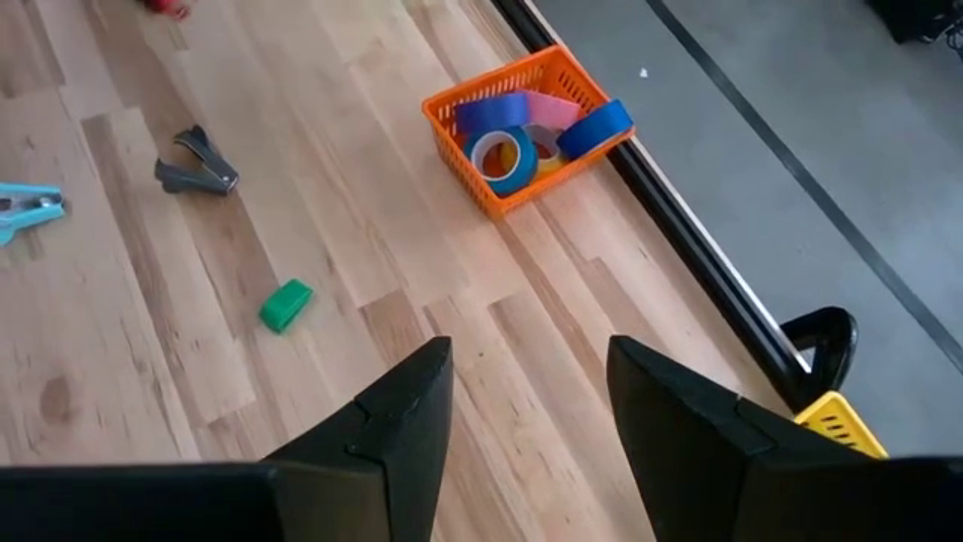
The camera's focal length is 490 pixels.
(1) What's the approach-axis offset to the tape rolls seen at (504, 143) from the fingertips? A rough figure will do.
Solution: 31 cm
